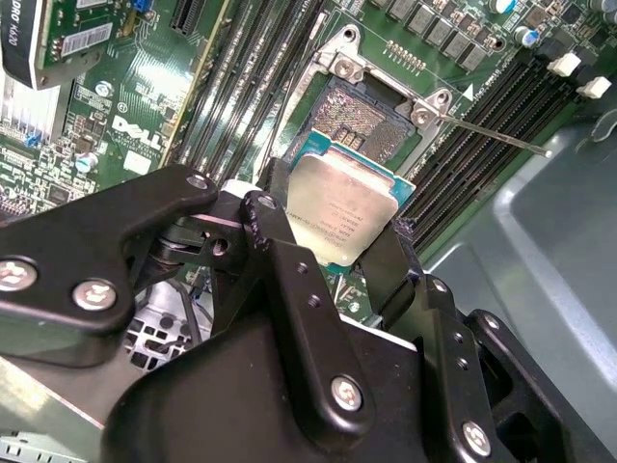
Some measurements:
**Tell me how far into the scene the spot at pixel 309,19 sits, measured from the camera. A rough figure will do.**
Around 171 mm.

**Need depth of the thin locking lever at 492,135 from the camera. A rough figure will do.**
Around 153 mm.

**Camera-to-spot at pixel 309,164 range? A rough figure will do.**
Around 135 mm.

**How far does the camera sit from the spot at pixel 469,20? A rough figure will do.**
Around 169 mm.

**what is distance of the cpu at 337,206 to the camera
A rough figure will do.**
Around 144 mm.

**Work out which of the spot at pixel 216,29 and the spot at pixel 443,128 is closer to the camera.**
The spot at pixel 216,29.

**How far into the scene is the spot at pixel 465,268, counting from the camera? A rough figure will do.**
Around 220 mm.

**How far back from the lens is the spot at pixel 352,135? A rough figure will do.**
Around 200 mm.

